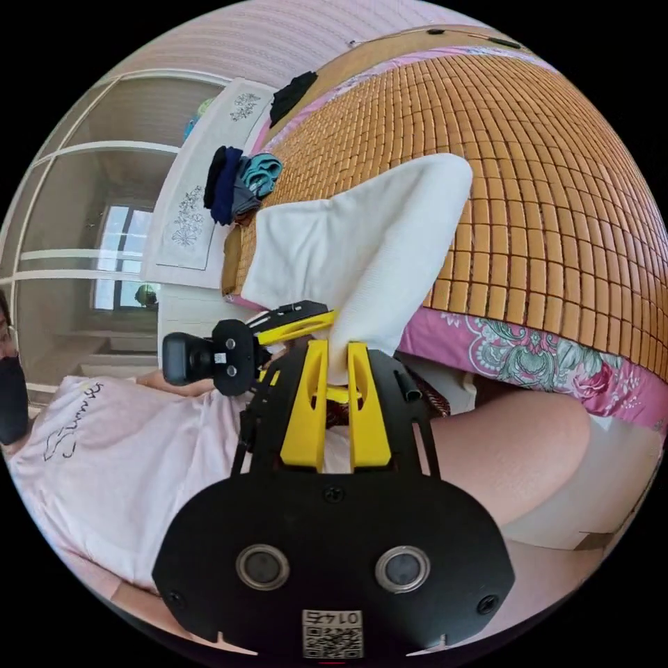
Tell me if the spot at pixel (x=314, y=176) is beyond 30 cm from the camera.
yep

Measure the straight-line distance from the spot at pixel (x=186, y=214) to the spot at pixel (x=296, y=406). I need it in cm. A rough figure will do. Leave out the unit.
151

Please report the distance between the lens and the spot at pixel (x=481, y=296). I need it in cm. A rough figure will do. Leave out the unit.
20

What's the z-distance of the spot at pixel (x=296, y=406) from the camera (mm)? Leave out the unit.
77

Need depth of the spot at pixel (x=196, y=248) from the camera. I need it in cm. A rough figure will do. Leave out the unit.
102

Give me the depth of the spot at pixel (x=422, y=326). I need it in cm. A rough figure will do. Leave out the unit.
27

